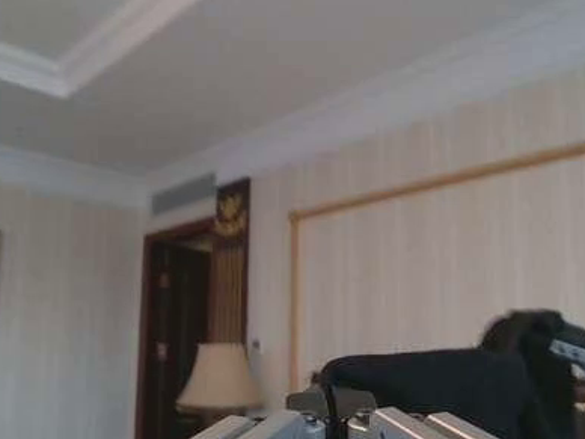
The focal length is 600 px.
<question>Distance from camera to the surface at (82, 364) minus distance to the surface at (374, 100): what is it? Answer in metres. Tell me briefly.</question>
<answer>Around 0.93 meters deeper.</answer>
<question>I'm trying to figure out if the surface at (513, 285) or the surface at (245, 317) is closer to the camera. Which? Tell me briefly.</question>
<answer>The surface at (513, 285).</answer>
<question>How far into the scene is the surface at (217, 252), counting from the camera? Answer in metres. Tell me briefly.</question>
<answer>3.43 meters, roughly.</answer>
<question>Where along the depth axis is the surface at (80, 107), counting from the camera? Answer in metres. Answer in a sentence.</question>
<answer>It's roughly 3.04 meters from the lens.</answer>
<question>What is the distance between the camera and the surface at (11, 310)? Answer in metres. Answer in a sentence.</question>
<answer>That's 3.48 meters.</answer>
